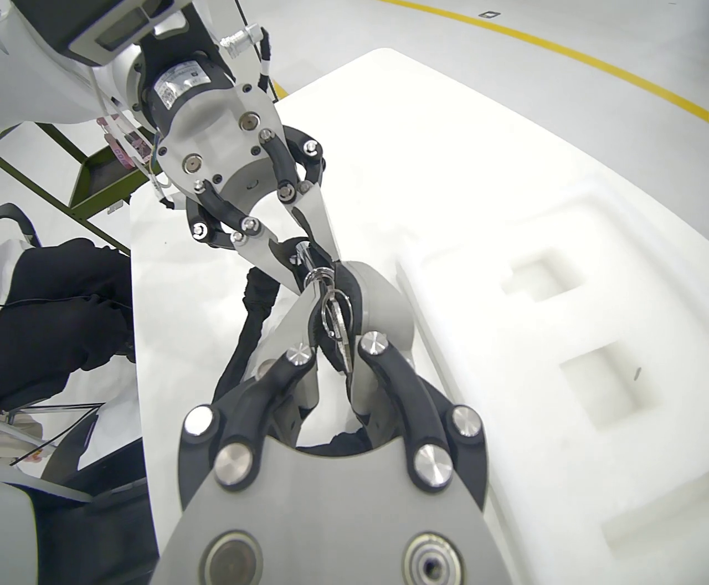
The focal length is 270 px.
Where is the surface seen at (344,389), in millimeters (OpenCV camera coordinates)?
(3, 96, 249)

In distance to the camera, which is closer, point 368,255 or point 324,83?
point 368,255

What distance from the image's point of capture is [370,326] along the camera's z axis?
102 millimetres

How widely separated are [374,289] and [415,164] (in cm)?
30.1

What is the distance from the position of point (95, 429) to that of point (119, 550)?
0.802 feet

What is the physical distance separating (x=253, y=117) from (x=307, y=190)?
54 millimetres

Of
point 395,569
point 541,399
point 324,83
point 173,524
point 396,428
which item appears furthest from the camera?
point 324,83

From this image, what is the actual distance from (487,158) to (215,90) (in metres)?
0.311

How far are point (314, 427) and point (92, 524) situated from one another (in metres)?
0.575

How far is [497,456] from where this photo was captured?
6.46 inches

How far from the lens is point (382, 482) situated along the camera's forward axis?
56mm

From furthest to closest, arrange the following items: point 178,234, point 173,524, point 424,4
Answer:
1. point 424,4
2. point 178,234
3. point 173,524

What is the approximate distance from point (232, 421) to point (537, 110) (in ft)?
5.731

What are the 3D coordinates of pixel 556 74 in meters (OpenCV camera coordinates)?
(1.172, -1.145, 1.272)

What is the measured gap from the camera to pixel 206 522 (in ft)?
0.164

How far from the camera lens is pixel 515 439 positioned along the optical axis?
0.552 ft

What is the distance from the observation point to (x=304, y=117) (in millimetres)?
467

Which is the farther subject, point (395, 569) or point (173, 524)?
point (173, 524)

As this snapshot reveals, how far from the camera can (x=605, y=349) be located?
178 mm

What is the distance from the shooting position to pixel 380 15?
2.195 metres

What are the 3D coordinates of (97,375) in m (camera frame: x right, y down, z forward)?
(-0.964, 0.354, 1.030)

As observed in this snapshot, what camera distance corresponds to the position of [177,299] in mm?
356

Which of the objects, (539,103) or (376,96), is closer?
(376,96)
